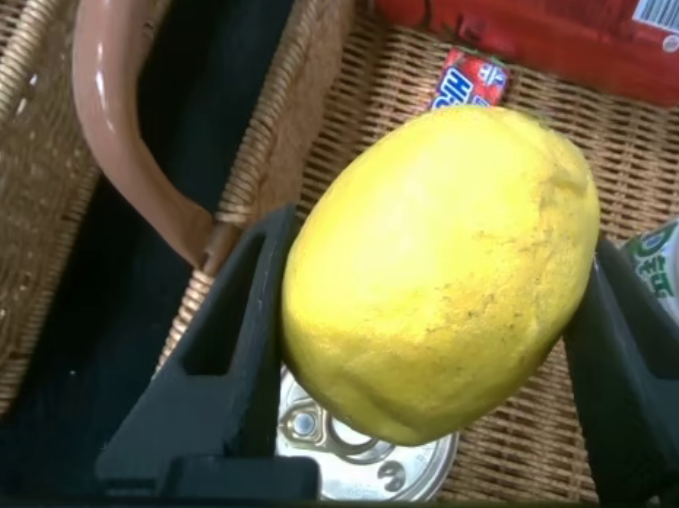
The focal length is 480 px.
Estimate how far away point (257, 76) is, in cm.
23.2
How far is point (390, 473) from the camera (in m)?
0.159
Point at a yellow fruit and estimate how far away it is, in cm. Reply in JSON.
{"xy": [443, 251], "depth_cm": 8.6}
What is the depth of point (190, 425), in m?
0.076
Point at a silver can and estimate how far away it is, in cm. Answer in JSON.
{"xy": [376, 470], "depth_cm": 15.9}
